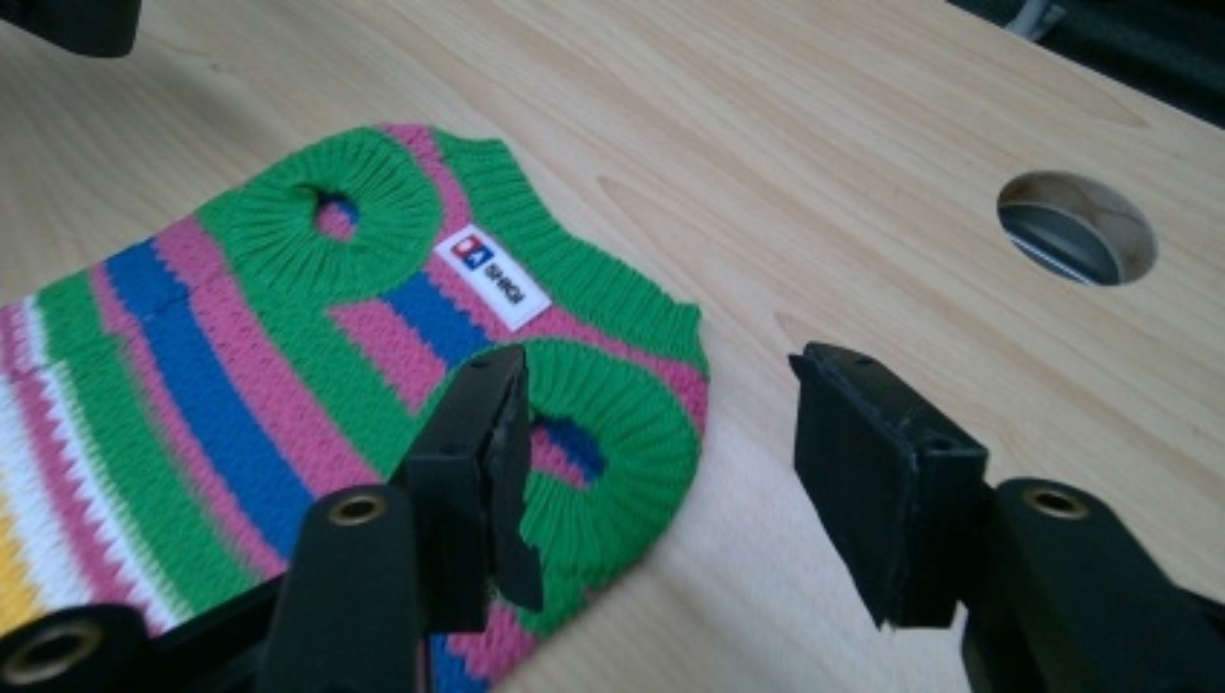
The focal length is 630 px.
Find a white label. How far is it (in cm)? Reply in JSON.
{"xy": [498, 281], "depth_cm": 17.9}
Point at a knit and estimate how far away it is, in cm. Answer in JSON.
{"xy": [226, 368], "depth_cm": 16.7}
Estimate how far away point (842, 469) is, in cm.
8.3
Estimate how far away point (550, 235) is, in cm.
19.1
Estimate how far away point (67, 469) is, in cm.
15.3
